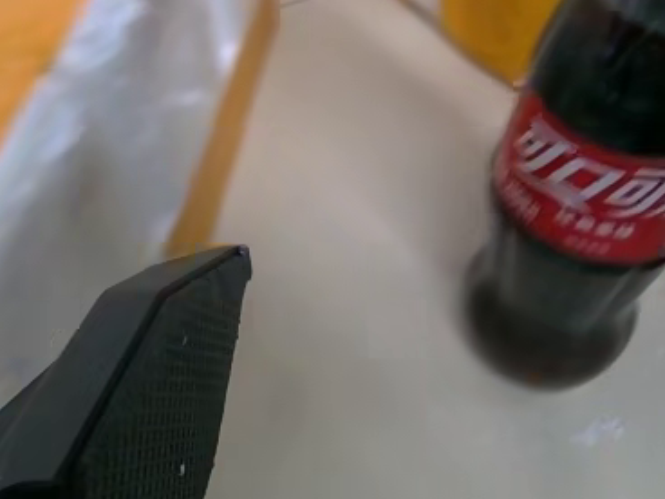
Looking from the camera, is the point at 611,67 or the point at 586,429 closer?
the point at 611,67

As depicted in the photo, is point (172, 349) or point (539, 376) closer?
point (172, 349)

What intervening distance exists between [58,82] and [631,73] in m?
0.14

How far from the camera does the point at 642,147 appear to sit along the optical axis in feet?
0.49

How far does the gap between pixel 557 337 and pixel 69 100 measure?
0.504 ft

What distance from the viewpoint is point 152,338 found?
7.5 centimetres

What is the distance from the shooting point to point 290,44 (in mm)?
342

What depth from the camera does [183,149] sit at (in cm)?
24.6

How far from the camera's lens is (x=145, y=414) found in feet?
0.24

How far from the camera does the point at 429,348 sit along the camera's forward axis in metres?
0.25

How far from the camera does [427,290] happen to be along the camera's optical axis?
26.0 centimetres

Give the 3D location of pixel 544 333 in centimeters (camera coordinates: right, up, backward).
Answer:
(6.6, -2.6, -22.0)

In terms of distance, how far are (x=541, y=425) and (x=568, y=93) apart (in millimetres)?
121

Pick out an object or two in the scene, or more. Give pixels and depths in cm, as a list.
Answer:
- loose bottle (617, 141): 14.9 cm

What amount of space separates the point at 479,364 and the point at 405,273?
0.04 m

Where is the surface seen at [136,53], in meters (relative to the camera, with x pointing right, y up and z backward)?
(-0.055, 0.055, -0.207)

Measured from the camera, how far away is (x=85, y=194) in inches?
7.27

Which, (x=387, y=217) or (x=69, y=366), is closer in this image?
(x=69, y=366)
